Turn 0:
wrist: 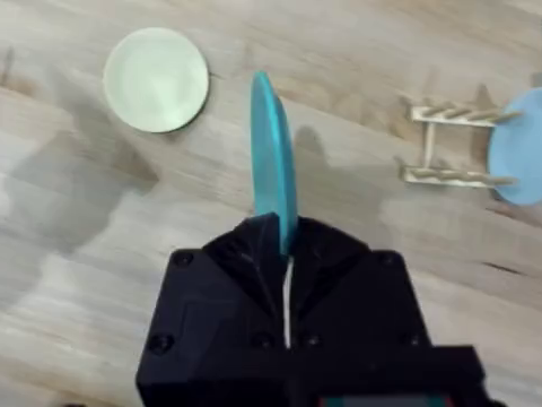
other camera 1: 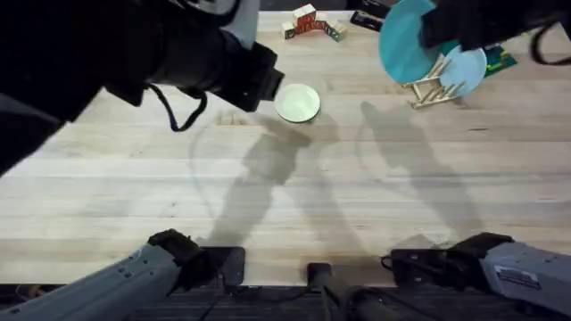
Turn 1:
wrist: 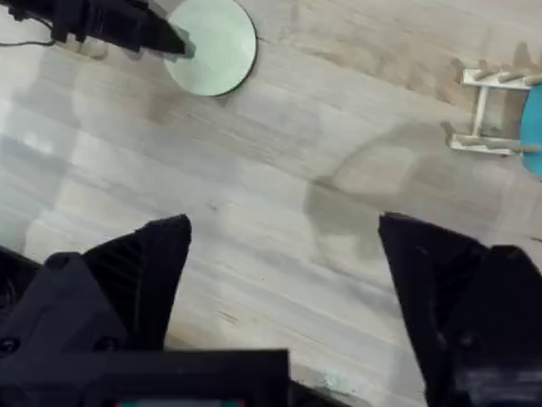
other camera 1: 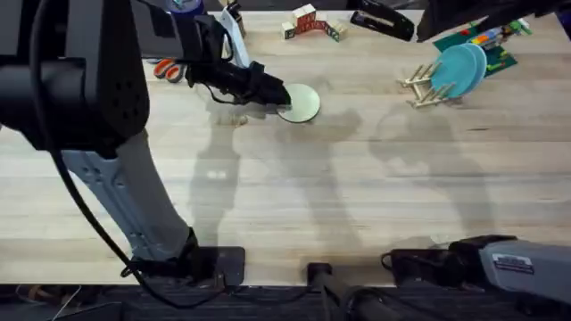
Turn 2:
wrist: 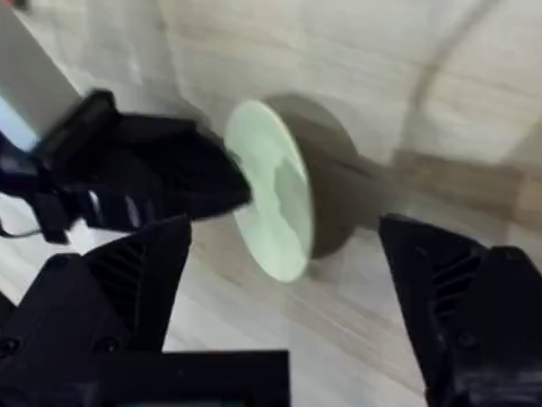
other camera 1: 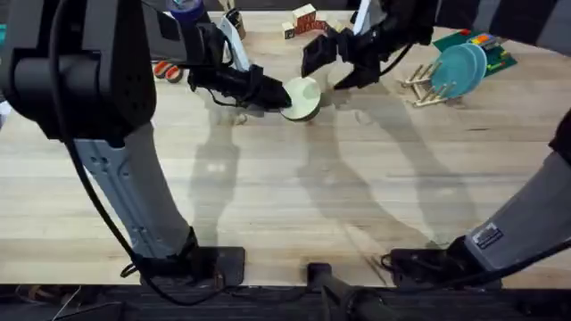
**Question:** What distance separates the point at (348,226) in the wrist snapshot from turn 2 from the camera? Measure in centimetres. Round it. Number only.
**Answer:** 26

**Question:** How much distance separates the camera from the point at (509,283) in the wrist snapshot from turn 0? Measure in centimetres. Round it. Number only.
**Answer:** 47

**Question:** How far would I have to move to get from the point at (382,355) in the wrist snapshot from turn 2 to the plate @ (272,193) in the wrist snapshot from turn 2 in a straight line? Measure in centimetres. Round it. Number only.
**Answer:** 13

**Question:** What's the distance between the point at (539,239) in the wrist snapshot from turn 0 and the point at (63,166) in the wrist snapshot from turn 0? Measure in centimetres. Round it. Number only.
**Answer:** 55

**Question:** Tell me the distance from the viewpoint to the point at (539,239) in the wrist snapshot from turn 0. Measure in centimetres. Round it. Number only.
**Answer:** 47

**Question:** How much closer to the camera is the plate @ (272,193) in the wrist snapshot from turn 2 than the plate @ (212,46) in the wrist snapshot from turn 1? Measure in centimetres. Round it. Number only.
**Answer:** 22

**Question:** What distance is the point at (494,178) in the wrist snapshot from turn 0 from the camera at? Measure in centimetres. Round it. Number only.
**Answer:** 42

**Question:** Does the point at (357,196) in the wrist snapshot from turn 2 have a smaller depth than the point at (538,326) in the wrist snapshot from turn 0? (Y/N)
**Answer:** Y

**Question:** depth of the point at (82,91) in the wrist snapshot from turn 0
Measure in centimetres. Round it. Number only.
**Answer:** 47

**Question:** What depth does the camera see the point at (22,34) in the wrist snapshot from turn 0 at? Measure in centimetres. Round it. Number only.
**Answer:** 47

